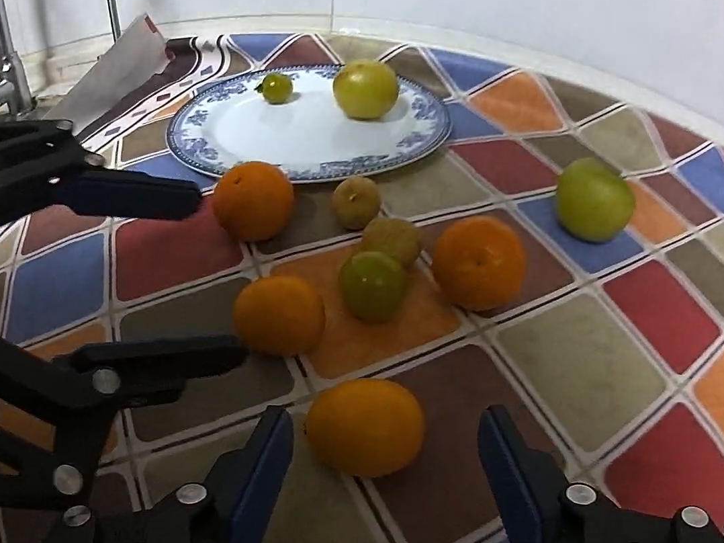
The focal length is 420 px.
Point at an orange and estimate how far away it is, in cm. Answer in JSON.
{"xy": [279, 314], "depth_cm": 14.7}
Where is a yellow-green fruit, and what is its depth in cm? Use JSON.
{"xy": [365, 89], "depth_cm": 27.1}
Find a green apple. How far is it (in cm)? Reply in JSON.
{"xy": [594, 199], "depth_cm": 20.3}
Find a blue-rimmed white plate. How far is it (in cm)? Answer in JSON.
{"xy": [426, 135], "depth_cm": 27.0}
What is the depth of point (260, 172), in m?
0.19
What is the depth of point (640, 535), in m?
0.06
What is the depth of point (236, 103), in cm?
30.9
